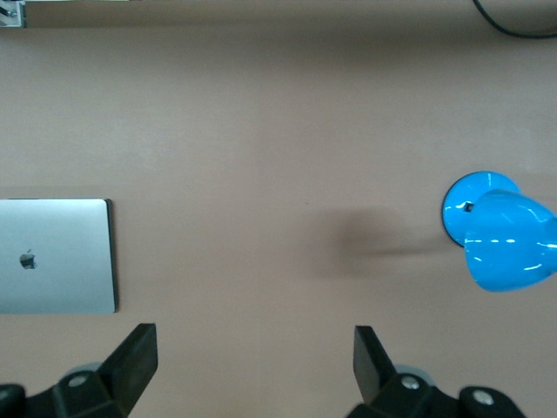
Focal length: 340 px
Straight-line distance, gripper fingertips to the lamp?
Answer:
12.3 inches.
